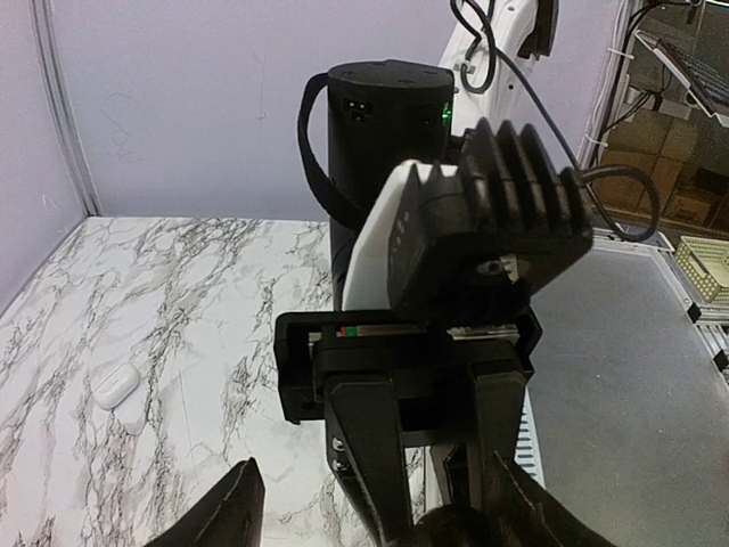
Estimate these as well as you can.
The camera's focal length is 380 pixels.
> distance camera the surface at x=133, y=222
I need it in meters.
Roughly 0.66 metres
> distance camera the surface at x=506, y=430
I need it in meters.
Roughly 0.11 metres
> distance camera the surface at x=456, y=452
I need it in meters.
Roughly 0.13 metres
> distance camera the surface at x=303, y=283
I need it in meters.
Roughly 0.54 metres
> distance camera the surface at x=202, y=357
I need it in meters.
Roughly 0.44 metres
